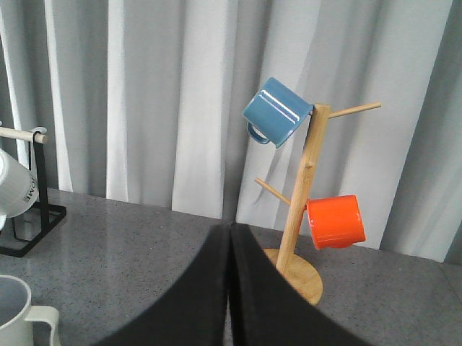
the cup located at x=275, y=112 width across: 66 mm.
